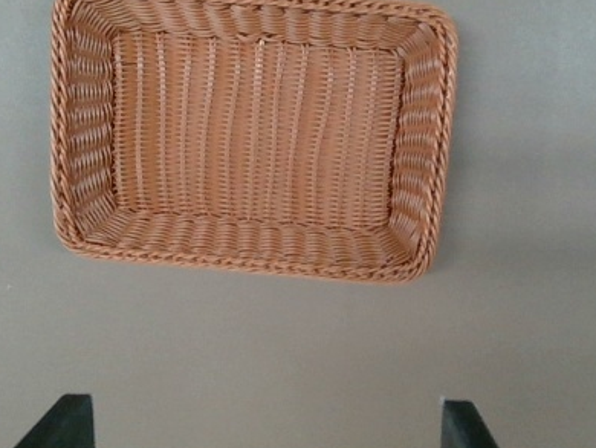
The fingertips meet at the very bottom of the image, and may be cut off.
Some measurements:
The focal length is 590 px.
The lateral correction needed for the wicker basket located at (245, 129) is to the left.
In the gripper's forward direction, the gap from the tips to the wicker basket measures 41.3cm.
